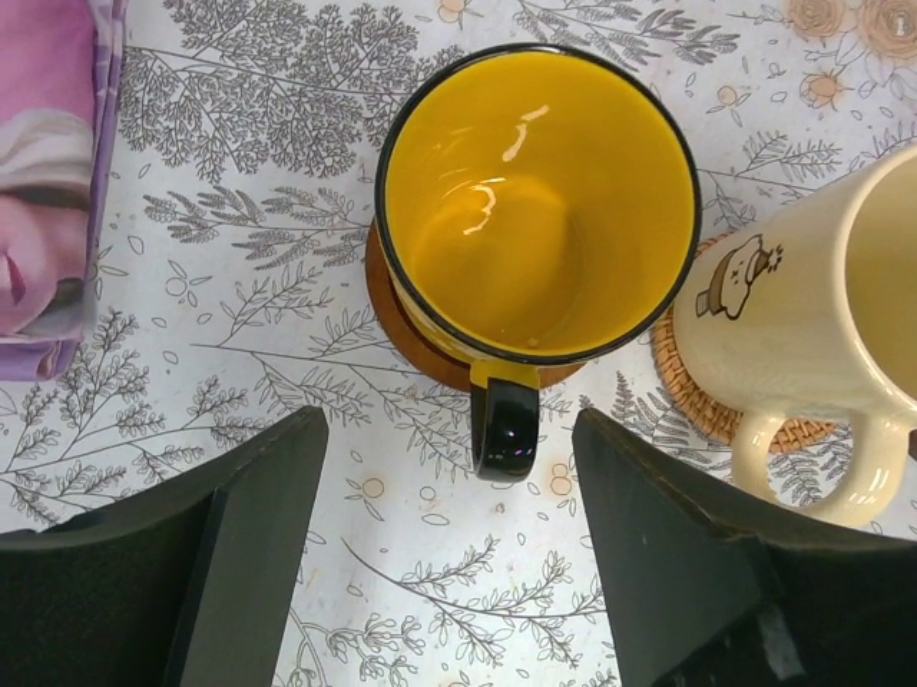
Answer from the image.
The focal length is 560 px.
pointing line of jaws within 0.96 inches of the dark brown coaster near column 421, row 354 no
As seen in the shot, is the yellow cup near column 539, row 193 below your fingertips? No.
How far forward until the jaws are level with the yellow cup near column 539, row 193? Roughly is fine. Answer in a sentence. Counting only the direction the gripper points, the yellow cup near column 539, row 193 is ahead of the jaw tips by 10 centimeters.
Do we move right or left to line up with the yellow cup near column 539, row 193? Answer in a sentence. The side of the gripper that the yellow cup near column 539, row 193 is on is the right.
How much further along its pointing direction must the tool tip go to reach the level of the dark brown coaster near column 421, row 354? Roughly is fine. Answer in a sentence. Looking down the gripper's axis, the fingertips are behind the dark brown coaster near column 421, row 354 by 6 centimeters.
